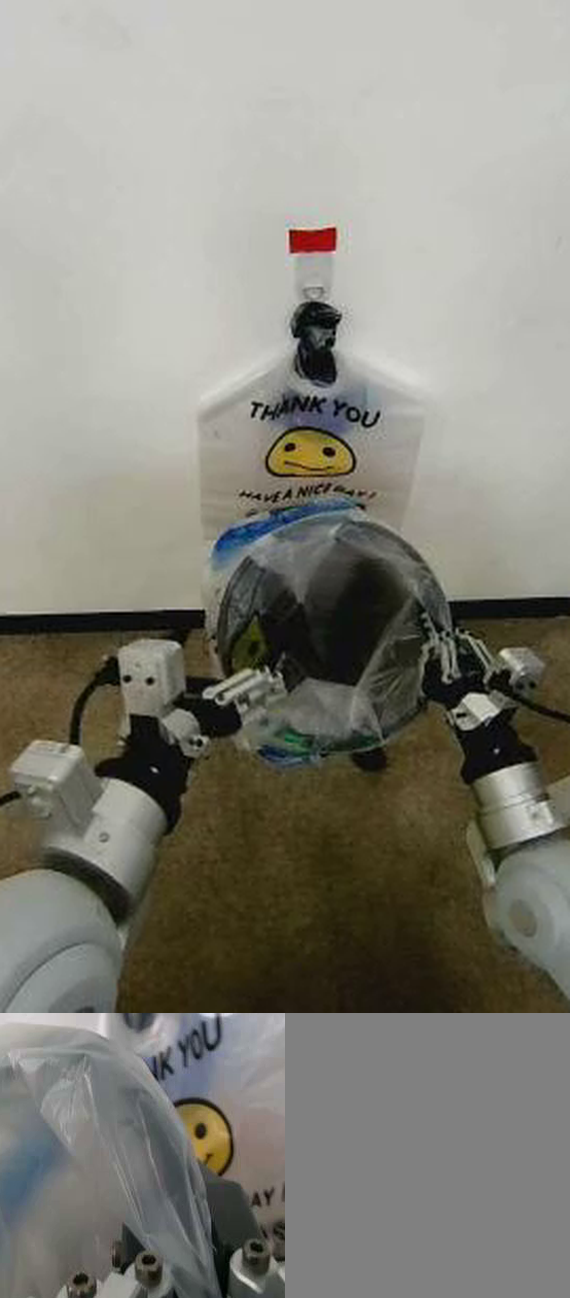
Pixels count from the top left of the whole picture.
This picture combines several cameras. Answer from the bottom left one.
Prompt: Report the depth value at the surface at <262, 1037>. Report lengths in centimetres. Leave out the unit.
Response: 33

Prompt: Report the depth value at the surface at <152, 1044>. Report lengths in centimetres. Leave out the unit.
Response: 40

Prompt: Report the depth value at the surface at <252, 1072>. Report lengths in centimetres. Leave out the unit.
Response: 34

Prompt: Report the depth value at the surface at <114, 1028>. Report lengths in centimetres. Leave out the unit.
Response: 41

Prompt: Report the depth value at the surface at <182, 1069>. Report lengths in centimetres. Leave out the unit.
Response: 39

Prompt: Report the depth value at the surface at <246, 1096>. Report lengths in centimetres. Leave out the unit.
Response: 35

